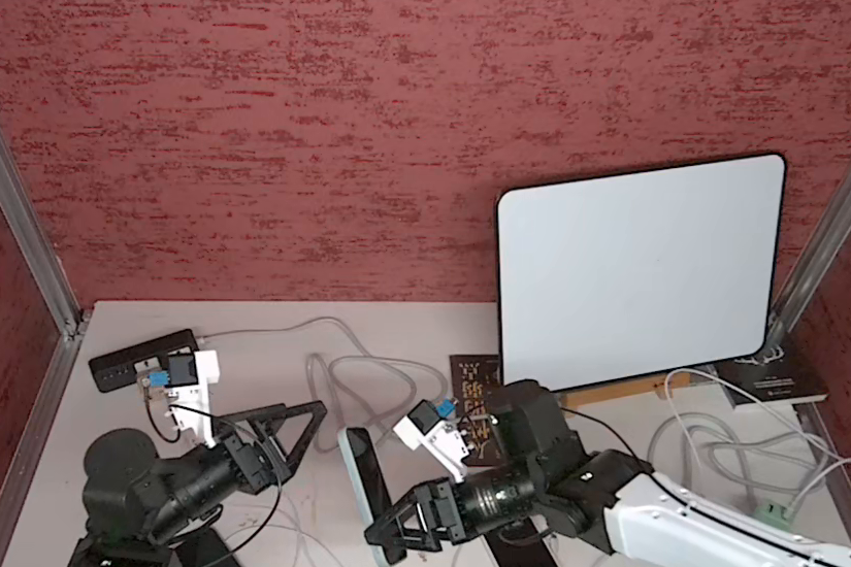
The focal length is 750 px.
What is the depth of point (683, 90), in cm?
96.6
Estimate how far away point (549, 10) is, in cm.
88.4
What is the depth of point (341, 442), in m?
0.757
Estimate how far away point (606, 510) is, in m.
0.611
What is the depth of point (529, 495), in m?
0.706
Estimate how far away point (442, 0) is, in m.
0.873
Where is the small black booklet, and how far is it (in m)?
(781, 374), 1.151 m
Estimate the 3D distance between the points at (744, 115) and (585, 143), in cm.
20.9
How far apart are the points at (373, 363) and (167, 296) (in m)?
0.373
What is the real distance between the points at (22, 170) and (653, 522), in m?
0.966
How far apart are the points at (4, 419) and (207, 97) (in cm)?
54.6
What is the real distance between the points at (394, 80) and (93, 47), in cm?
37.6
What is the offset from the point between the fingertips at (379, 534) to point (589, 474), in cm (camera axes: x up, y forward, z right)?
7.8, -12.9, 18.4
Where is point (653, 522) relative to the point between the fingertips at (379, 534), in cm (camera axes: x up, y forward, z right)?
4.9, -19.5, 21.7
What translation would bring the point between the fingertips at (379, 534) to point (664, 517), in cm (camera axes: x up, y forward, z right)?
5.3, -19.7, 22.5
